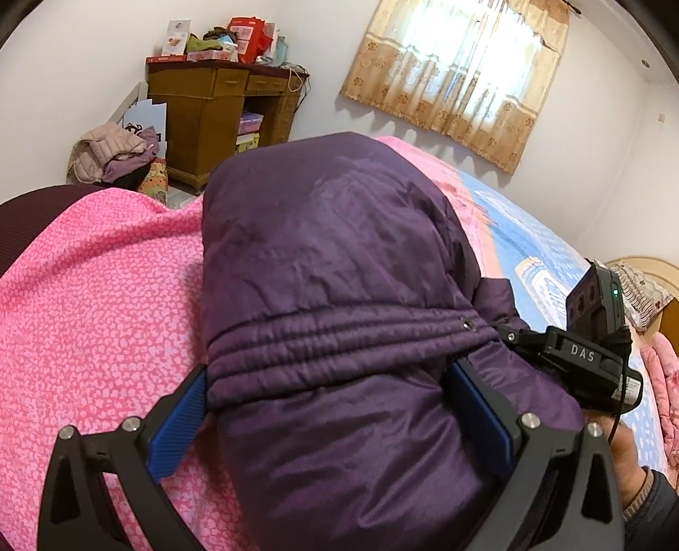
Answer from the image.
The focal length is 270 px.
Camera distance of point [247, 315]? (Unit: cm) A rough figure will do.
About 9cm.
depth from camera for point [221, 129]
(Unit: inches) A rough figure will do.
About 47in.
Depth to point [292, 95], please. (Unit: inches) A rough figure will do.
About 66in.
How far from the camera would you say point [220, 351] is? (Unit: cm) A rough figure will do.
About 9cm.
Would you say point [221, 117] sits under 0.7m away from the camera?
No.
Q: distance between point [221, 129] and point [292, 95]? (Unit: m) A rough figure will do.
About 0.79m.
